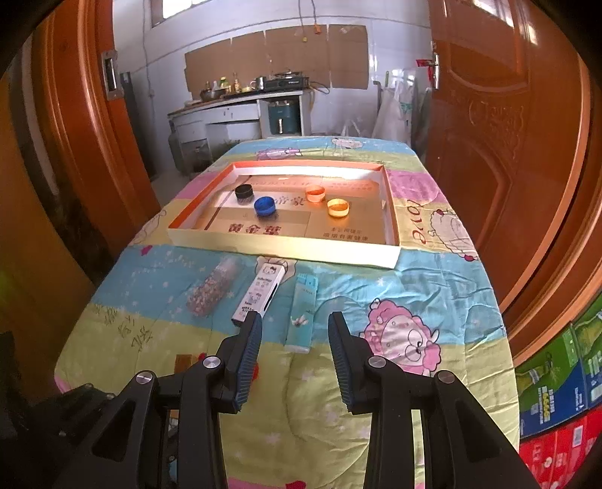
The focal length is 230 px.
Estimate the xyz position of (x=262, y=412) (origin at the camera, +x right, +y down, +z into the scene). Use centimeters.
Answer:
(-2.6, 12.0, 15.1)

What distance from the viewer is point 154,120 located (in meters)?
2.05

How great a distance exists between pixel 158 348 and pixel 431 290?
29.3 centimetres

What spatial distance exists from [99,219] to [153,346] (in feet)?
0.79

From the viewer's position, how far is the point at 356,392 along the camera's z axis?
0.07 metres

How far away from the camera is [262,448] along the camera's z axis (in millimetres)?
129

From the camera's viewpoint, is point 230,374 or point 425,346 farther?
point 425,346

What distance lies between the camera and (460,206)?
673mm

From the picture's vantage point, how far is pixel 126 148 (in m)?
0.29

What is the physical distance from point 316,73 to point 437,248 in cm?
208.0

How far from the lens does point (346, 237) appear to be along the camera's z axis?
0.941 feet

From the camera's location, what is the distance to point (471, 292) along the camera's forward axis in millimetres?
210

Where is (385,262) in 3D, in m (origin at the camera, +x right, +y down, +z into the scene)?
(0.096, 0.005, 0.239)

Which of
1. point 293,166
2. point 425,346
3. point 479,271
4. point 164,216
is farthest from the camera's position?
point 293,166

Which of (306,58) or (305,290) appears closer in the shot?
(305,290)

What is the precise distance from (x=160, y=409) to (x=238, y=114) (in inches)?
75.13

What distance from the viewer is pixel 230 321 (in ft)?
0.71

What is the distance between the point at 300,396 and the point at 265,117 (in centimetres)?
187.9

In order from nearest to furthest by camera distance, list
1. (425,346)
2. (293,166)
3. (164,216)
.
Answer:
(425,346) → (164,216) → (293,166)

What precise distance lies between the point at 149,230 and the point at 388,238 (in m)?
0.38

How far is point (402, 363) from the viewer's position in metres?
0.17

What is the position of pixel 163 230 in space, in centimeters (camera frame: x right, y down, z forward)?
(-22.3, -4.5, 34.2)

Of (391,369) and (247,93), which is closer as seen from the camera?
(391,369)
